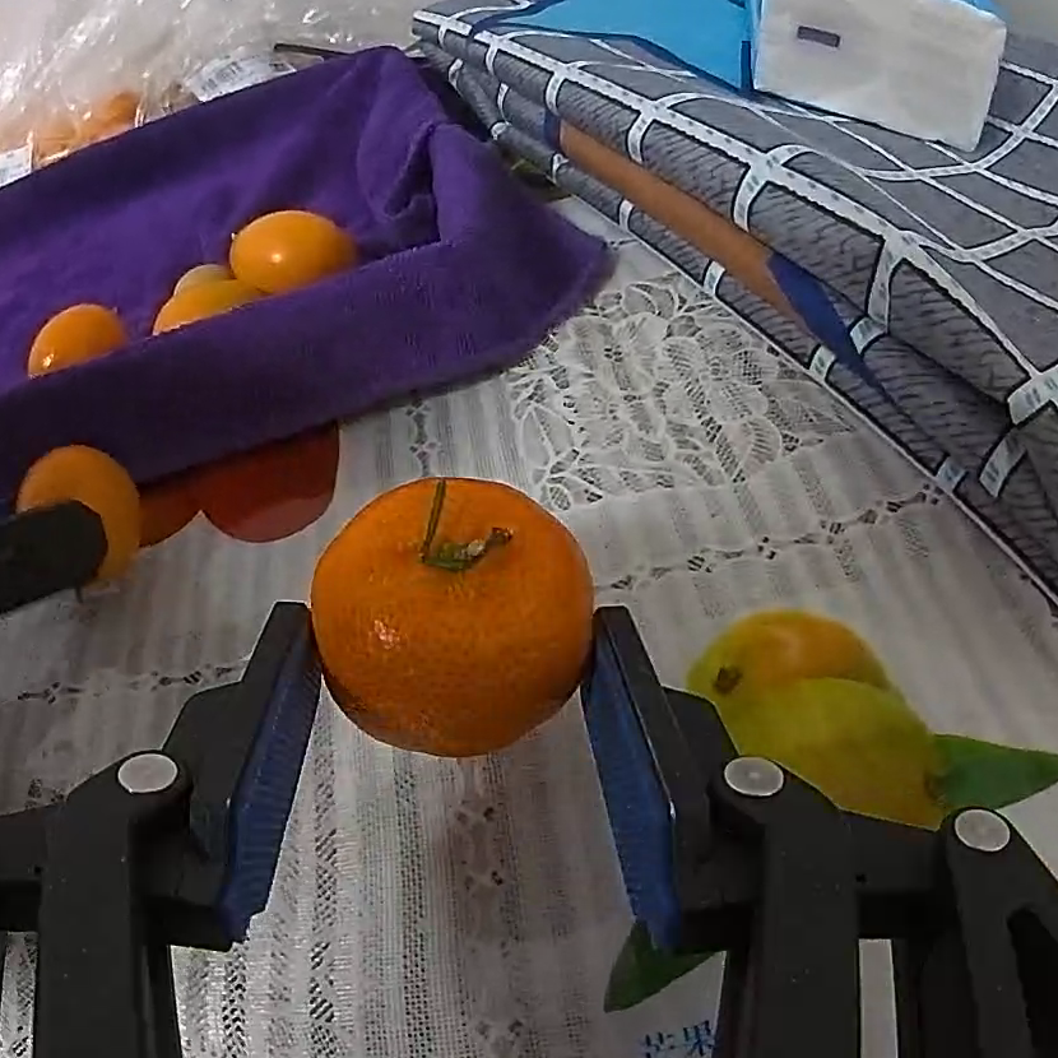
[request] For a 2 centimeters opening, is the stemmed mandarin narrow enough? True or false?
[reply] false
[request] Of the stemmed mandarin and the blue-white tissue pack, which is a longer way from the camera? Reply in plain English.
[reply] Of the stemmed mandarin and the blue-white tissue pack, the camera is farther from the blue-white tissue pack.
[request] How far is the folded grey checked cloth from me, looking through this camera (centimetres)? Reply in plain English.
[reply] The folded grey checked cloth sits 15.2 centimeters from the camera.
